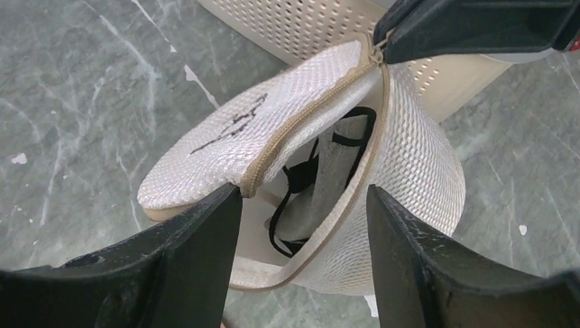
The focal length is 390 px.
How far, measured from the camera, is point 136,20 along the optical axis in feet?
1.44

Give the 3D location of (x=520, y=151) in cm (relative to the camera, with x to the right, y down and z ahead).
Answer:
(25.8, -1.3, 41.5)

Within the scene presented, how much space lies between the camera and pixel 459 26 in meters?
0.16

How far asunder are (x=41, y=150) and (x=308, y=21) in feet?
0.93

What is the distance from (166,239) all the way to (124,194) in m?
0.32

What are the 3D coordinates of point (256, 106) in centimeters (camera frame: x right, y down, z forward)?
(-1.5, -2.7, 18.5)

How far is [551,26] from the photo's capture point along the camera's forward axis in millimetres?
159

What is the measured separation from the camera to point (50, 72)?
41.5cm

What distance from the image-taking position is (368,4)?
271mm

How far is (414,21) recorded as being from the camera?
0.495ft

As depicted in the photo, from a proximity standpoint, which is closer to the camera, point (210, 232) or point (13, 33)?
point (210, 232)

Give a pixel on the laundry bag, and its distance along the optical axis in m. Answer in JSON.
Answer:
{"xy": [408, 152], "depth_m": 0.185}

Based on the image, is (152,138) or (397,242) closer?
(397,242)

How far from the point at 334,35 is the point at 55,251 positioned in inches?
12.30

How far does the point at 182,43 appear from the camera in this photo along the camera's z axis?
0.43m

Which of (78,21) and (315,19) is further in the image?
(78,21)

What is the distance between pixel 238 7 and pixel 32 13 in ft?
0.77

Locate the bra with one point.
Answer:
[323,185]

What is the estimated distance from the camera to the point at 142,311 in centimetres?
7.1
